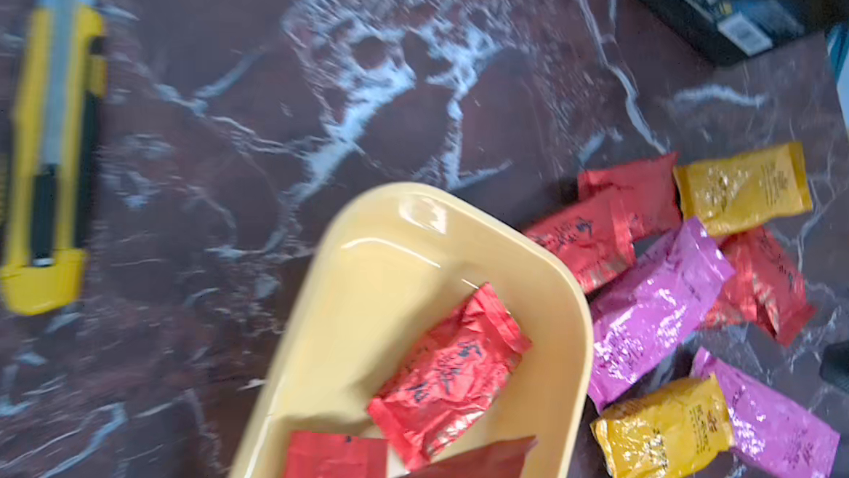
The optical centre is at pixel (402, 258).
pos of the pink sachet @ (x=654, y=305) relative to cam, x right, y down, z forward, in inches
(6.7, 1.1, 13.0)
